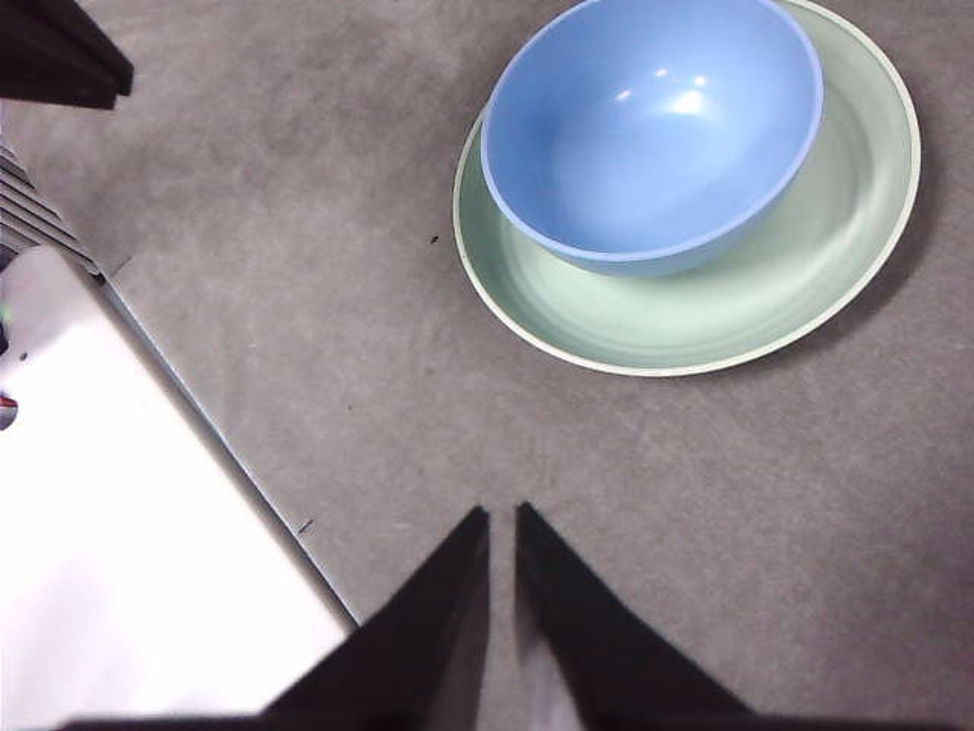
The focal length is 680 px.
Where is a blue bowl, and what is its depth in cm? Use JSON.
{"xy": [650, 122], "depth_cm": 33.4}
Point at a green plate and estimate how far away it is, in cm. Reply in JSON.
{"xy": [738, 308], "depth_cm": 29.4}
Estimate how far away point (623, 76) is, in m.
0.329
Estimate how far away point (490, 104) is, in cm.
30.3
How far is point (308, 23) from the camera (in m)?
0.452
